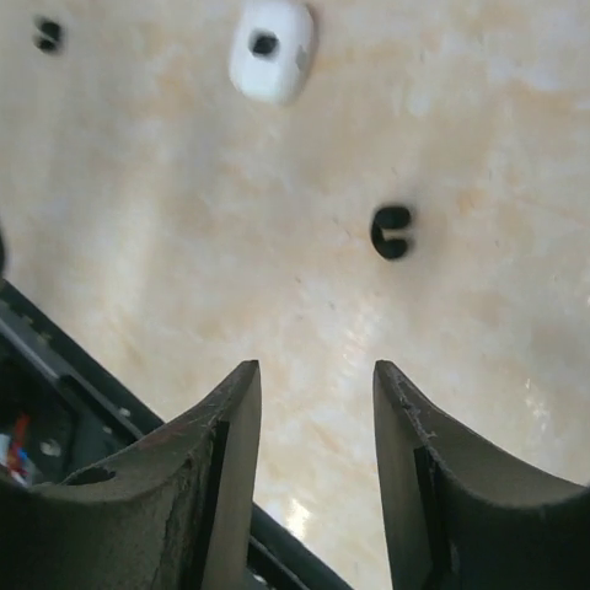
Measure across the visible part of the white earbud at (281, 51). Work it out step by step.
Real size ~ 4.4 cm
Endpoints: (233, 40), (310, 59)
Size in pixels = sqrt((310 - 233)**2 + (59 - 40)**2) = 79 px
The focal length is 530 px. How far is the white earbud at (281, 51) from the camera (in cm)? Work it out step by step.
Depth = focal length * real size / size in pixels = 530 * 4.4 / 79 = 29.5 cm
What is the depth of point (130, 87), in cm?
38.2
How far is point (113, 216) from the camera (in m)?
0.399
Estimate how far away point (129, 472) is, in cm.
7.4
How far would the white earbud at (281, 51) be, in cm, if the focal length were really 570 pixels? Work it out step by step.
Depth = focal length * real size / size in pixels = 570 * 4.4 / 79 = 31.7 cm
